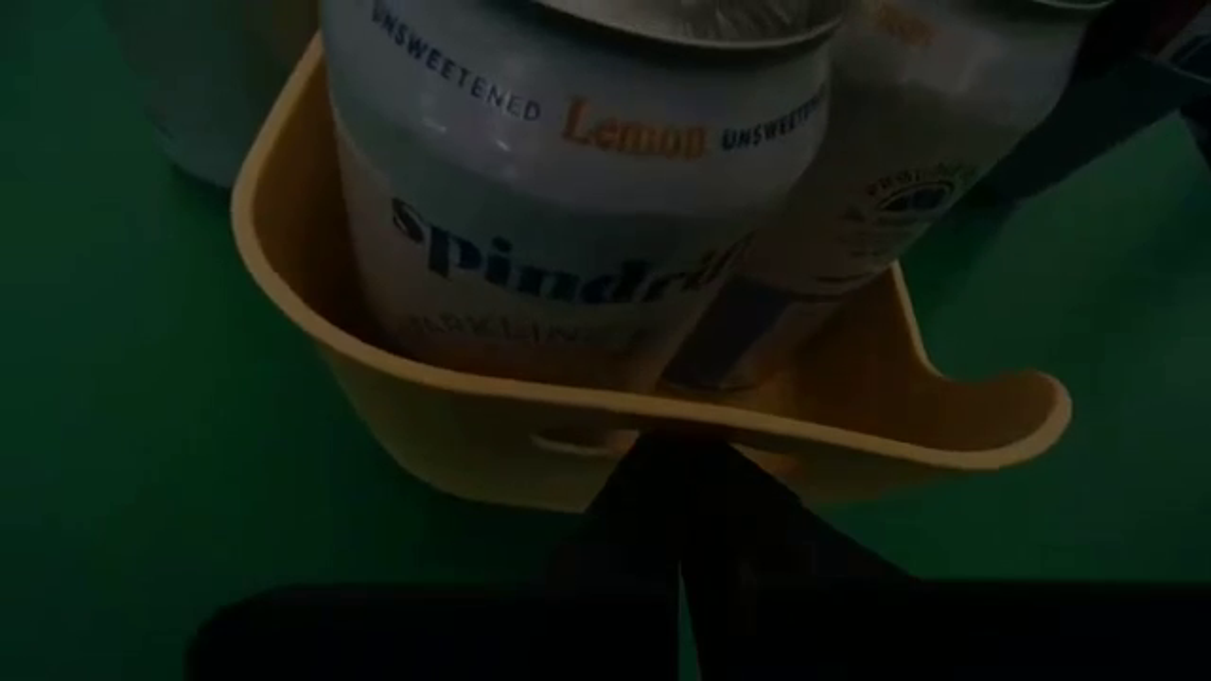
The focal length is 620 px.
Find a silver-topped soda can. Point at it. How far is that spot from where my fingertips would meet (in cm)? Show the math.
Where the fingertips would meet: at (667, 454), depth ≈ 11.0 cm
Silver-topped soda can: at (574, 154), depth ≈ 7.1 cm
Ahead = object depth - fingertip depth = 7.1 - 11.0 = -3.9 cm
Right of the fingertips ≈ -1.4 cm
Down from the fingertips ≈ -4.1 cm
Straight-line distance = √(ahead² + right² + down²) = √((-3.9)² + (-1.4)² + (-4.1)²) = 5.8 cm
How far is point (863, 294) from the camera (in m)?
0.167
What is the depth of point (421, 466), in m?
0.126
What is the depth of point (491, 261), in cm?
8.3
